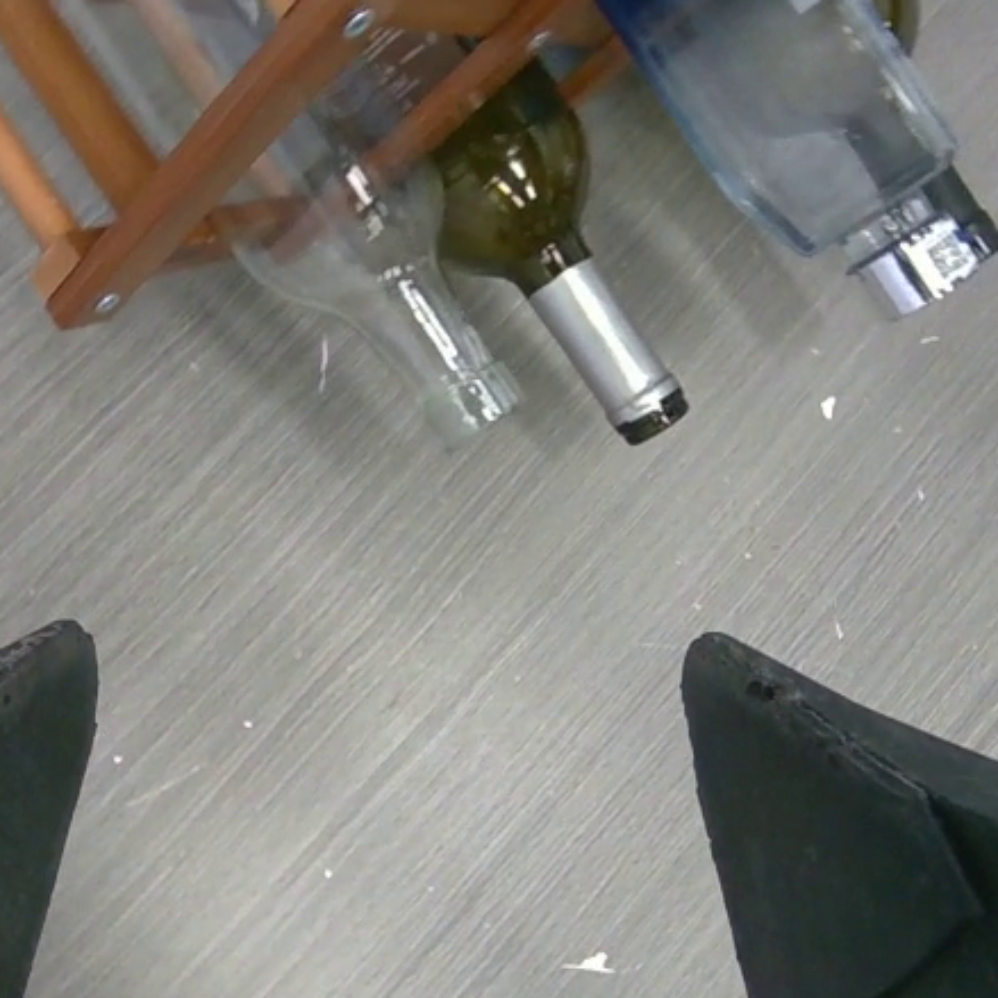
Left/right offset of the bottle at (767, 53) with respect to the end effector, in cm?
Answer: My estimate is 11.2 cm right.
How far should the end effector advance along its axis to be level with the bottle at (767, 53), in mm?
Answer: Close to 213 mm.
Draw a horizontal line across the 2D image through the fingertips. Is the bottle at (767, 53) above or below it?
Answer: The bottle at (767, 53) appears above the fingertips in the 2D image.
